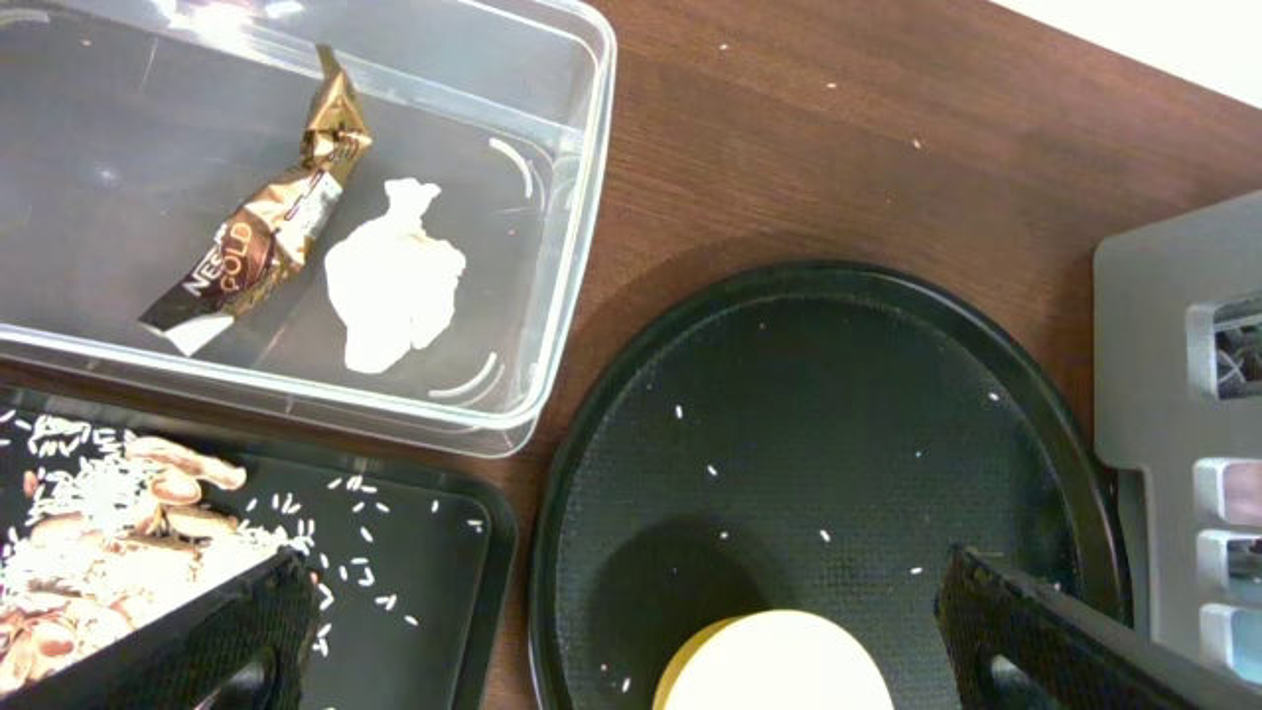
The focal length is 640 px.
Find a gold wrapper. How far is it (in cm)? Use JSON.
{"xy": [269, 233], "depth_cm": 29.4}
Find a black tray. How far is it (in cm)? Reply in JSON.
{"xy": [874, 417], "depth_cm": 38.7}
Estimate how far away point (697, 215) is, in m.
0.390
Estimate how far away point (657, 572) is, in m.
0.336
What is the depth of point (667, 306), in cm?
37.3
